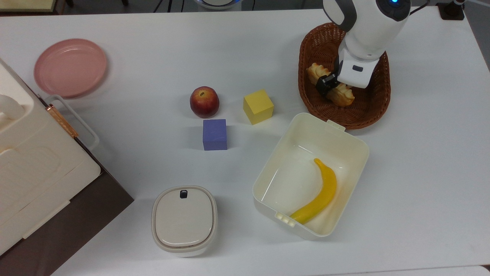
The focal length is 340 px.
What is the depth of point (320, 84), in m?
0.847
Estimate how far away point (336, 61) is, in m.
0.796
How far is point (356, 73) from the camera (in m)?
0.720
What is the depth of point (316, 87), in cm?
87.3
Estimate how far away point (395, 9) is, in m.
0.598
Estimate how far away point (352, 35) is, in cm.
68.7
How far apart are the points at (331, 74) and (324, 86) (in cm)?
3.4
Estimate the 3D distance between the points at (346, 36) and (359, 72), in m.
0.080
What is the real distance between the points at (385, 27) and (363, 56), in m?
0.093
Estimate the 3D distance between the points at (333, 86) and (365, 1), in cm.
26.8
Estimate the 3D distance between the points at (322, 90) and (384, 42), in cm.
22.1
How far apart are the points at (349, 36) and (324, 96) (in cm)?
23.6
